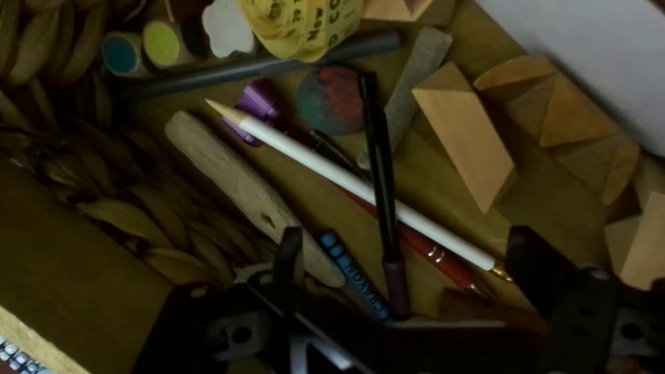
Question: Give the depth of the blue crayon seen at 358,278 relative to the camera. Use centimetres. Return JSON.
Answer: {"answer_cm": 20.8}

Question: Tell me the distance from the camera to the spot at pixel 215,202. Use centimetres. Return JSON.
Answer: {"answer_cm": 21.0}

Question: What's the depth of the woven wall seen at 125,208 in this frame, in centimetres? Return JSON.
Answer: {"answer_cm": 16.2}

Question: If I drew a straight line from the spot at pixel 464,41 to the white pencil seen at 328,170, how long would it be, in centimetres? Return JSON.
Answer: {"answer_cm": 8.4}

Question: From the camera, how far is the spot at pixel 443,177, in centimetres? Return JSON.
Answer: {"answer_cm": 18.7}

